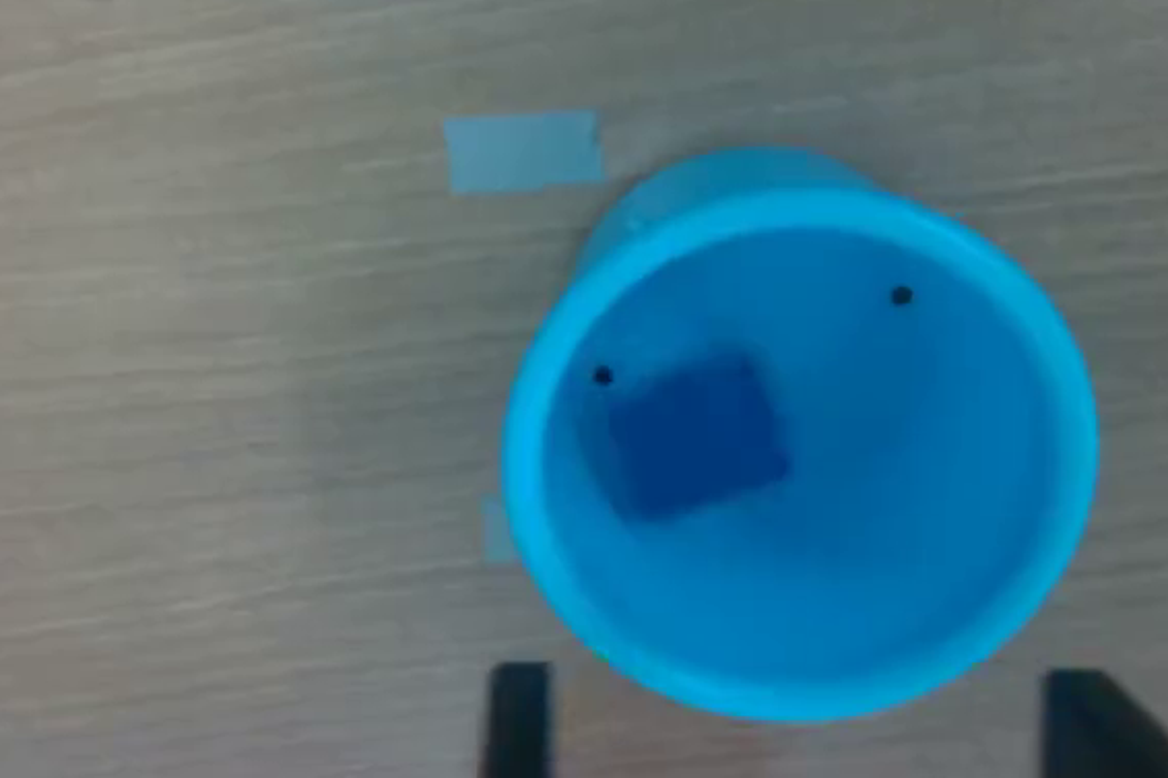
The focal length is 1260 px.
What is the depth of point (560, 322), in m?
0.208
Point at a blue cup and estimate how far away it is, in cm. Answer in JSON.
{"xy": [801, 422], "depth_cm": 28.5}
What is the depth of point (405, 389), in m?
0.293
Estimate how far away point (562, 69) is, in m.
0.268
